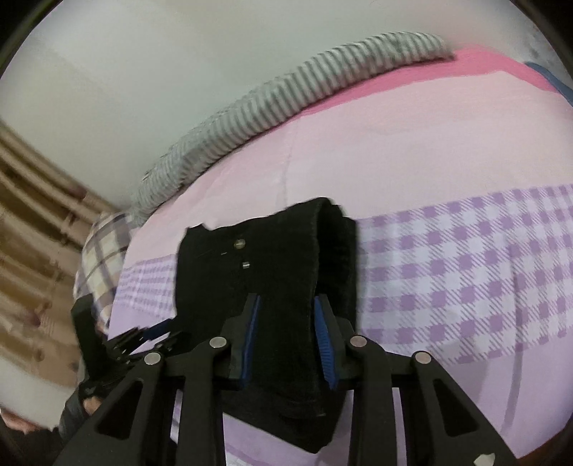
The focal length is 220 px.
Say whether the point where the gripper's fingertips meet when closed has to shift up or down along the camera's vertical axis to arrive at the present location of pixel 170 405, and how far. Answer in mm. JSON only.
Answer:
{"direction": "down", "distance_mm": 24}

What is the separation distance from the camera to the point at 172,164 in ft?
1.604

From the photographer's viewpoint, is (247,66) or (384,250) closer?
(384,250)

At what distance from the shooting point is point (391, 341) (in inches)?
5.85

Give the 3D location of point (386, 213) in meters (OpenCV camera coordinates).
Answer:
(0.100, -0.029, 0.201)

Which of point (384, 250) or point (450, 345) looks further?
point (384, 250)

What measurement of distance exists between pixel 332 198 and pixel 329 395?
0.203 meters

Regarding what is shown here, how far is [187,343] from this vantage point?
0.247 meters

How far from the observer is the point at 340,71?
0.310m

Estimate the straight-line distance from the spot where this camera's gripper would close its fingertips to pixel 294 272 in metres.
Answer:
0.037

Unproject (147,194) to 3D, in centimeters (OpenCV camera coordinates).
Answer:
(-41.7, -14.7, 55.7)

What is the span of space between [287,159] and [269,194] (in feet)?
0.233

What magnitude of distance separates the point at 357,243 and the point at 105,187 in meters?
1.224

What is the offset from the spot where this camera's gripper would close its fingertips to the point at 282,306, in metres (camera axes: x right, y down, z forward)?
(-0.004, 0.010, 0.029)

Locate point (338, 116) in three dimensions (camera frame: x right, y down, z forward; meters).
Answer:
(0.089, -0.214, 0.321)

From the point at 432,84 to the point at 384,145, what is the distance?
183mm

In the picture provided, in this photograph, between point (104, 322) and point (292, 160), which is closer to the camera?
point (292, 160)

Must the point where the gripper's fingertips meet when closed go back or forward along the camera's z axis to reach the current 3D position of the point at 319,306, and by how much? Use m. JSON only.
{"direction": "back", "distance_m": 0.024}

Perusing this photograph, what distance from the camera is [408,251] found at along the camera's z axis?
0.173 metres

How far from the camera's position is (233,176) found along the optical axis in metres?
0.419

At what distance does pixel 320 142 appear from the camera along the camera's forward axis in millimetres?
312

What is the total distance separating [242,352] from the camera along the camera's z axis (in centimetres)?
7.5

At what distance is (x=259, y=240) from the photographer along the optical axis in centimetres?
20.0

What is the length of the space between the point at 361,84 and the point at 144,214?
729 millimetres

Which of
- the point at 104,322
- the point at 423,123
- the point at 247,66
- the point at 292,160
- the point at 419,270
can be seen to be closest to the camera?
the point at 419,270

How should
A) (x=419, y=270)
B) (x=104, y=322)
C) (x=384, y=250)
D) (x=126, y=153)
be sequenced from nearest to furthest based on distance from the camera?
(x=419, y=270), (x=384, y=250), (x=104, y=322), (x=126, y=153)

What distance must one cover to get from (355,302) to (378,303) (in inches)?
0.81
